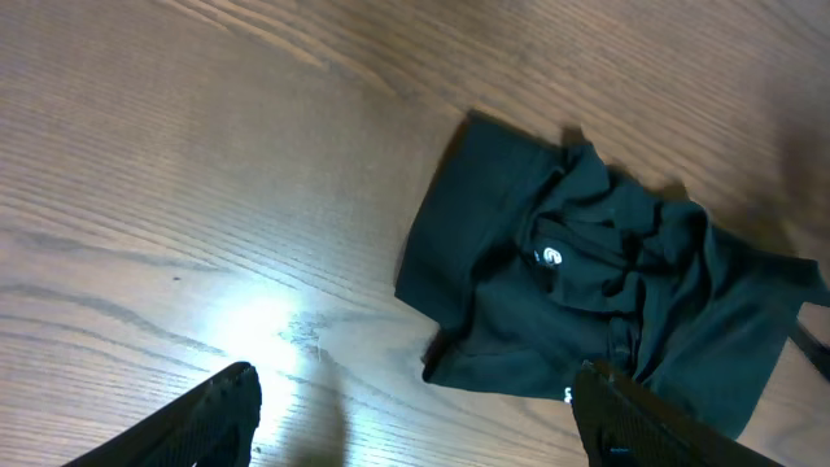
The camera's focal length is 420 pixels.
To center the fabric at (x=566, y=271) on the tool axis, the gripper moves 0.13 m to the right and 0.12 m down.
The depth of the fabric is 0.37 m.
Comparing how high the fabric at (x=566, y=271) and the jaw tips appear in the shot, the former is higher.
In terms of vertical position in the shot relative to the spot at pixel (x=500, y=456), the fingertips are further up.
